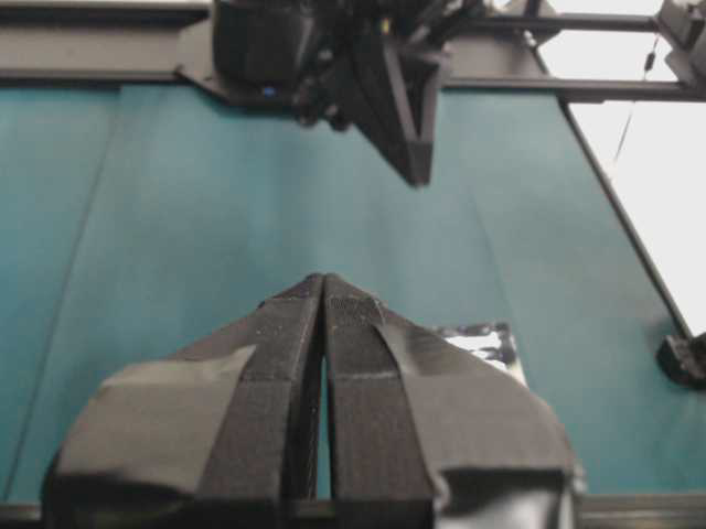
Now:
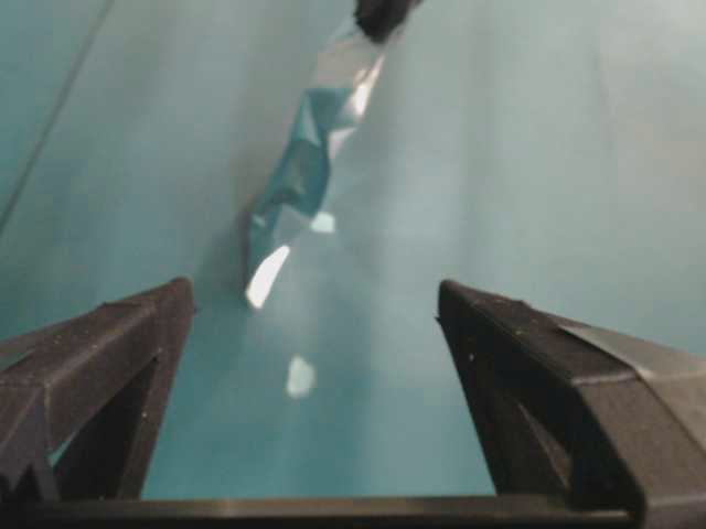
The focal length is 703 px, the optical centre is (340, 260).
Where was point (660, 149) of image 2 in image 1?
[545, 277]
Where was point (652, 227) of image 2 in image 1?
[549, 349]
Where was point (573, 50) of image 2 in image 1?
[457, 208]
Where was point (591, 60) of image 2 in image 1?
[475, 213]
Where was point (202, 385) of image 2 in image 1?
out of view
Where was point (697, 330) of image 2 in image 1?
[601, 431]
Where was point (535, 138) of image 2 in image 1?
[437, 296]
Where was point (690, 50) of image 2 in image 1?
[559, 180]
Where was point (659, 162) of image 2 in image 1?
[546, 289]
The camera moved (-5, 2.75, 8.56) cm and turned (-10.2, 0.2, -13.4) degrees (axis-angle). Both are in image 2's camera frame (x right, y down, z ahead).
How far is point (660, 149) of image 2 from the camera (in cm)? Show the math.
Same point in image 1: (545, 277)
Lens distortion: small
Corrected for the turn = (545, 277) rotated by (10.2, -0.2, 13.4) degrees = (549, 200)
Parallax in x = 549 - 660 = -111 px
Pixels from centre = 549 - 340 = 209 px
Depth = (focal length * move right - pixels from centre * move ahead) / parallax = (703 * (-5) - 209 * 8.56) / (-111) = (-3515 - 1789.04) / (-111) = -5304.04 / (-111) = 47.8 cm
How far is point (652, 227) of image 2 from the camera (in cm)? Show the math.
Same point in image 1: (549, 349)
Lens distortion: small
Corrected for the turn = (549, 349) rotated by (10.2, -0.2, 13.4) degrees = (532, 270)
Parallax in x = 532 - 652 = -120 px
Pixels from centre = 532 - 340 = 192 px
Depth = (focal length * move right - pixels from centre * move ahead) / parallax = (703 * (-5) - 192 * 8.56) / (-120) = (-3515 - 1643.52) / (-120) = -5158.52 / (-120) = 43.0 cm
